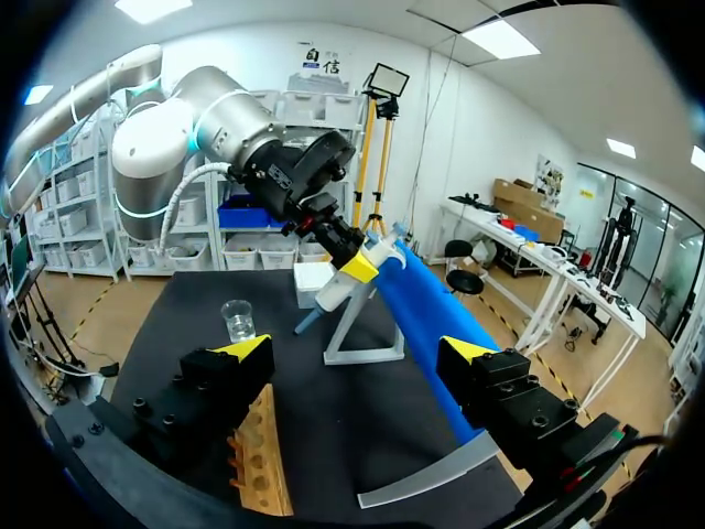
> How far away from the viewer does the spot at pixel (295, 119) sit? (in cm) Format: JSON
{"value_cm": 145}
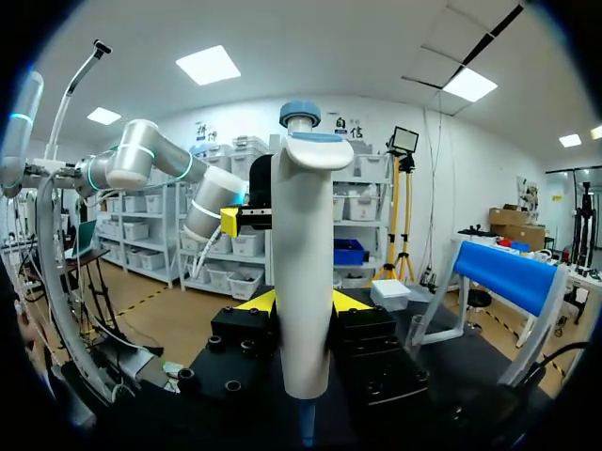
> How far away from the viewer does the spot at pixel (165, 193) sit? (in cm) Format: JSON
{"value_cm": 197}
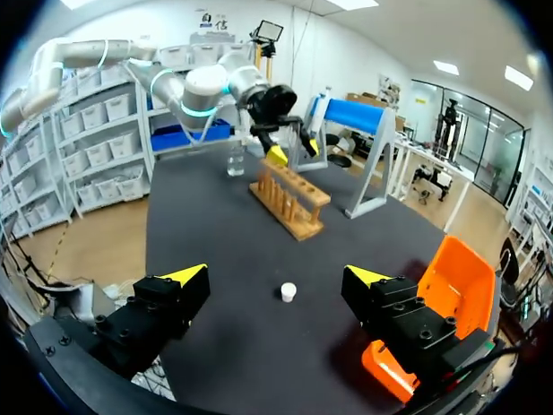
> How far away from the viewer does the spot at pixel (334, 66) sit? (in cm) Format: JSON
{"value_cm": 254}
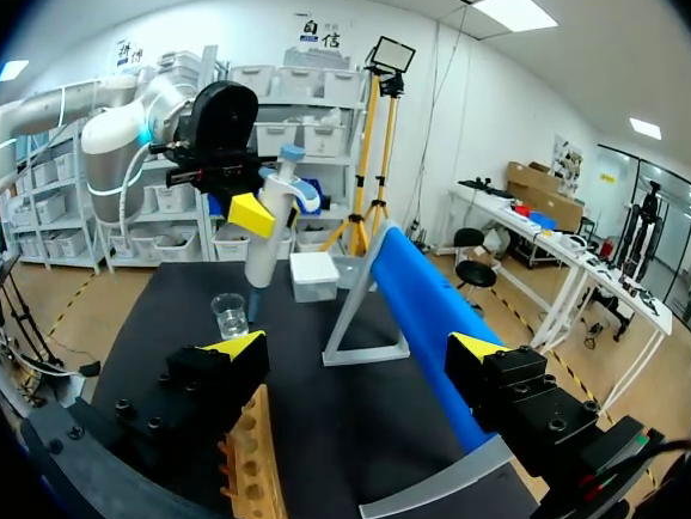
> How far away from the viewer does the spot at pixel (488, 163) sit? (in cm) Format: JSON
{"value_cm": 255}
